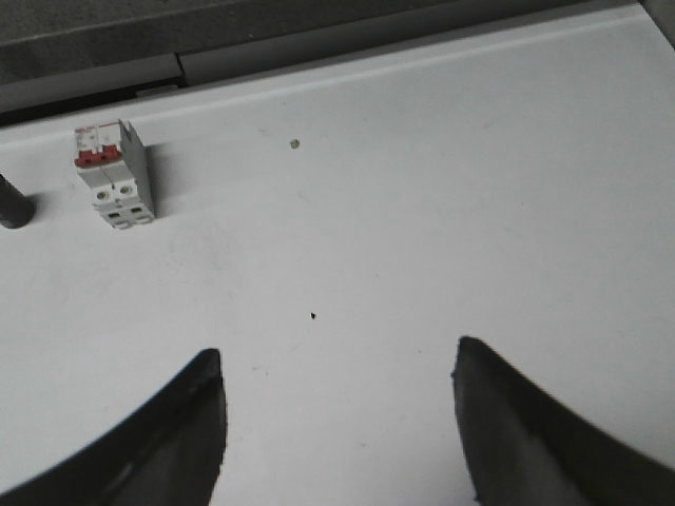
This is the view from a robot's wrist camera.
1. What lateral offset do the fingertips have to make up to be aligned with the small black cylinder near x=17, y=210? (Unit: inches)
Probably 10.2in to the left.
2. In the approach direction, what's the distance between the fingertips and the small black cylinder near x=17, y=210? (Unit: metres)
Roughly 0.303m ahead of the tips.
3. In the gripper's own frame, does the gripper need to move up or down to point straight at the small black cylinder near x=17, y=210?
It's down in the gripper's frame.
